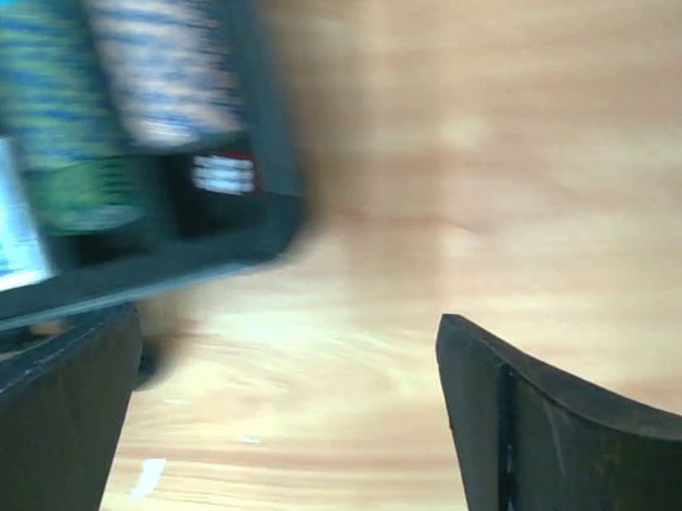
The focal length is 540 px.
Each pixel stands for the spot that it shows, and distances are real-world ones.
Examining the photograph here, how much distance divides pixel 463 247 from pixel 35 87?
0.20 m

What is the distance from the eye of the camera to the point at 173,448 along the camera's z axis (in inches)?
11.89

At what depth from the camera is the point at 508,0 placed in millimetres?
238

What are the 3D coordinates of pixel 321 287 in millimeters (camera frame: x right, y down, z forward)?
(-11, 16, 273)

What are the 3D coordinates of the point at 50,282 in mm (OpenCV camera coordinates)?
(-130, 12, 230)

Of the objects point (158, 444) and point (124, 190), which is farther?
point (158, 444)

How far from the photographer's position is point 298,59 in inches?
9.96

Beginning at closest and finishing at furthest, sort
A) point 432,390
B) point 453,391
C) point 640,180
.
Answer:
point 453,391 → point 640,180 → point 432,390

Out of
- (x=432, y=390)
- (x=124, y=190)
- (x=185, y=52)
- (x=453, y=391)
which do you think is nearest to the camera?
(x=453, y=391)

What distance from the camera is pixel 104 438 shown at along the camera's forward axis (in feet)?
0.40

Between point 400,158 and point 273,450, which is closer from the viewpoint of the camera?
point 400,158

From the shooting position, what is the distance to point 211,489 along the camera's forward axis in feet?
1.00

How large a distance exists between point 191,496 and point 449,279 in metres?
0.20

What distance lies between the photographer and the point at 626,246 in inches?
9.88

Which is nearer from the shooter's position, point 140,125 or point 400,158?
point 140,125

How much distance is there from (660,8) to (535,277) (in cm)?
12.5

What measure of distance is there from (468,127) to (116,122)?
15.5 centimetres

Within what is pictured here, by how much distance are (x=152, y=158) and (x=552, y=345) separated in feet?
0.67

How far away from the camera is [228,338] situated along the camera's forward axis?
0.28 meters

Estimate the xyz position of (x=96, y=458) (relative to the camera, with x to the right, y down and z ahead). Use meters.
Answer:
(-0.055, 0.046, 0.116)

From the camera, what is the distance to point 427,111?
25.1cm

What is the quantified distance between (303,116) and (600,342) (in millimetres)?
178

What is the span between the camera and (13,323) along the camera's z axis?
0.781ft
